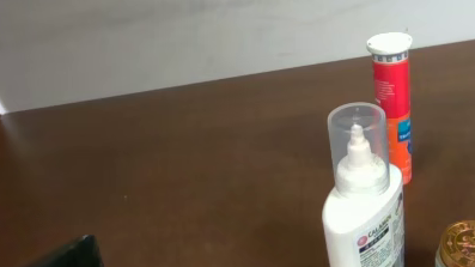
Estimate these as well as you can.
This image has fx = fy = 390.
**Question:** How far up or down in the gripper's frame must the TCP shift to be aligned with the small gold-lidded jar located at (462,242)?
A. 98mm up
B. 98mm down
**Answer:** B. 98mm down

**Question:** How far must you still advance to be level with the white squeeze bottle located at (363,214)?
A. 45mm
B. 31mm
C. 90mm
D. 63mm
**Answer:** C. 90mm

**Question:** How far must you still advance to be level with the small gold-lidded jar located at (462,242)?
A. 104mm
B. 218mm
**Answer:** A. 104mm

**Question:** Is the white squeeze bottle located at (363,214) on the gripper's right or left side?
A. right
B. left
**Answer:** A. right

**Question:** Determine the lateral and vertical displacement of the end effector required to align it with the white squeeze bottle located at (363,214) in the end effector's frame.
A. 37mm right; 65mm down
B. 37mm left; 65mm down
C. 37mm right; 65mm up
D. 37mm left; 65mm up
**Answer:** A. 37mm right; 65mm down

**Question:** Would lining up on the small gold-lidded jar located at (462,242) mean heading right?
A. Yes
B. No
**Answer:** A. Yes

